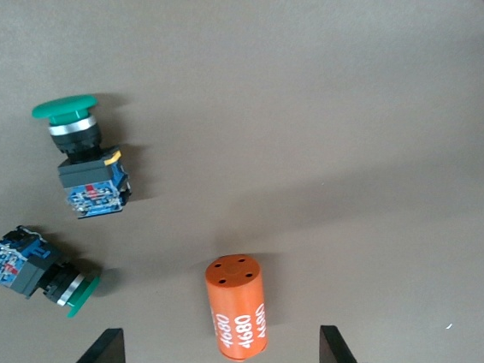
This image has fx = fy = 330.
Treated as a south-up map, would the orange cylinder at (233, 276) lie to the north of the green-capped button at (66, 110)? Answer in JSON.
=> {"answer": "yes"}
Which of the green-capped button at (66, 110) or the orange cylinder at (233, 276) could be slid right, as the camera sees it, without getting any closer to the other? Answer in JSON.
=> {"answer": "the orange cylinder"}
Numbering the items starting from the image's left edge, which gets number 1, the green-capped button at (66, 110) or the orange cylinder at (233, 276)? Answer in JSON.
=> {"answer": "the green-capped button"}
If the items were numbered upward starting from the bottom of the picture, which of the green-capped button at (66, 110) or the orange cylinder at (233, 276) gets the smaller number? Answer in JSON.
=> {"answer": "the orange cylinder"}
